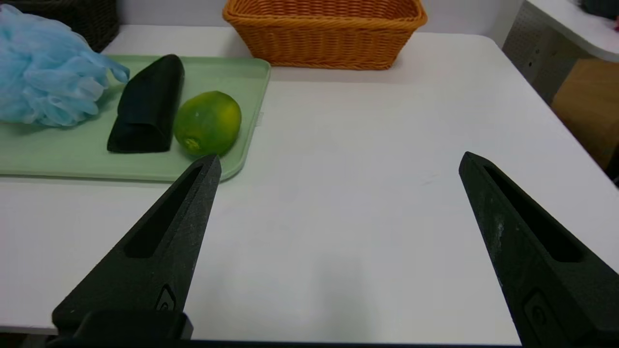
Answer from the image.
Input: Between the surface at 572,203 and the surface at 467,90, what's closest to the camera?
[a] the surface at 572,203 [b] the surface at 467,90
Output: [a] the surface at 572,203
Input: Along the viewing direction, how far away is the surface at 370,105?
[a] 430 mm [b] 738 mm
Output: [a] 430 mm
Input: If you measured straight from the surface at 370,105 to the surface at 572,203 with a ruler, what would you get?
[a] 54 mm [b] 249 mm [c] 25 mm [d] 116 mm
Output: [b] 249 mm
Input: From where this photo was taken, how far away is the surface at 249,119?
[a] 402 mm [b] 264 mm
Output: [a] 402 mm
Input: Which one is farther, camera-wise: the surface at 294,212 or the surface at 524,105?
[a] the surface at 294,212 [b] the surface at 524,105
Output: [b] the surface at 524,105
Input: Along the viewing direction, how far away is the surface at 572,94?
[a] 1769 mm [b] 1244 mm [c] 2515 mm
Output: [a] 1769 mm
